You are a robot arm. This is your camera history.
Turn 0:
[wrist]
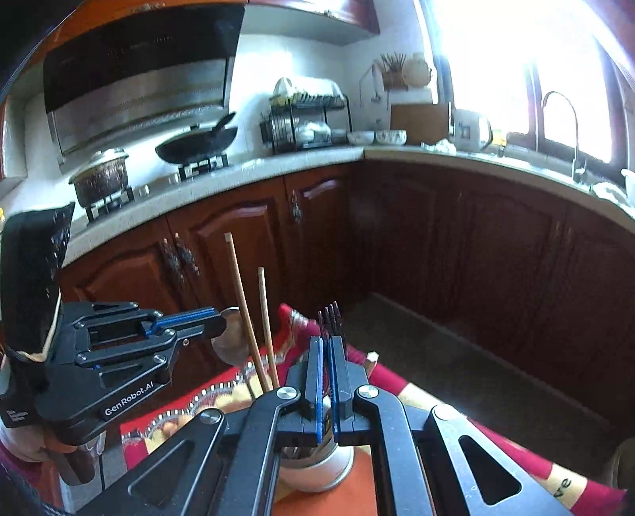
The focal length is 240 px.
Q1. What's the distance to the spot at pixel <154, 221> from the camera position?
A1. 21.3 inches or so.

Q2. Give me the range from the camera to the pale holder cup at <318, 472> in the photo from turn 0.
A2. Maybe 7.2 inches.

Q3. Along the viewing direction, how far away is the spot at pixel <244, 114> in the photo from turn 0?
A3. That's 40.1 inches.

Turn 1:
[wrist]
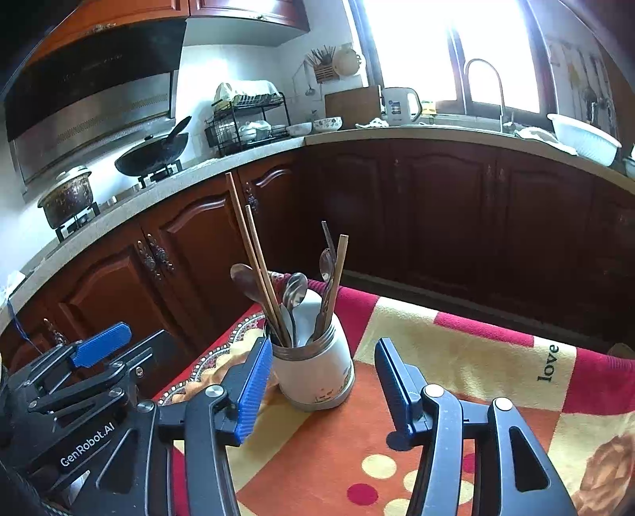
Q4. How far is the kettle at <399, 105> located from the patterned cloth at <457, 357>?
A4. They're about 48.7 inches apart.

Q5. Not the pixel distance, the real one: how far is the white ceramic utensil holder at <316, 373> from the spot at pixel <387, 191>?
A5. Approximately 34.3 inches.

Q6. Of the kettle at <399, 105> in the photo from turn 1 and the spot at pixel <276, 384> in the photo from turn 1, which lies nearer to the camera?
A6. the spot at pixel <276, 384> in the photo from turn 1

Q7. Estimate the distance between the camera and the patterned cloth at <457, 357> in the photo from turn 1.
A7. Depth: 11.4 inches.

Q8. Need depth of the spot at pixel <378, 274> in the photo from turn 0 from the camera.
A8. Its depth is about 46.8 inches.

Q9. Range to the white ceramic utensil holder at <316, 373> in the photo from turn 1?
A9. Roughly 10.0 inches.

